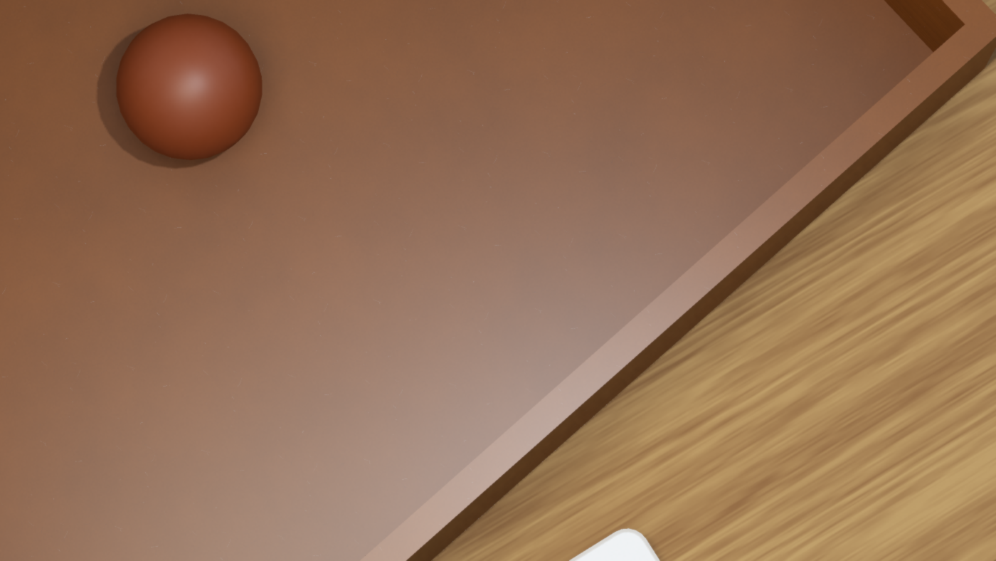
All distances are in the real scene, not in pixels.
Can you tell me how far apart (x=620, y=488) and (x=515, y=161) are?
6.29 inches

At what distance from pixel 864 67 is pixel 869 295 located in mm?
108

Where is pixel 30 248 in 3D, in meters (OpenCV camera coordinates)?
(-0.216, -0.015, 1.695)

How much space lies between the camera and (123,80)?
1.66m

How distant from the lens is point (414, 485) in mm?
1674

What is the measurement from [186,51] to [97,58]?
0.268ft

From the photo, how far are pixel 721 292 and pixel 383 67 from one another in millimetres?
194

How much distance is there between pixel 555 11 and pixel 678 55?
61mm

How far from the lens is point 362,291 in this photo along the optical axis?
5.550 feet

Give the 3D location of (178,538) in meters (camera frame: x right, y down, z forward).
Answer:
(-0.145, 0.118, 1.669)

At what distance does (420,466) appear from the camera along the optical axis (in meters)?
1.68

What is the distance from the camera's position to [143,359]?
1.69 meters

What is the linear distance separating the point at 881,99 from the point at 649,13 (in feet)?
0.45

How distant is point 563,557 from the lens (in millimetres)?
1671

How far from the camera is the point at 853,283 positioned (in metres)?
1.70

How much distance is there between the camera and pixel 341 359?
1685 millimetres

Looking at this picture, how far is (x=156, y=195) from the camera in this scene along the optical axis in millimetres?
1700

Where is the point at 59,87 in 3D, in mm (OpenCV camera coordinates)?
(-205, -90, 1710)
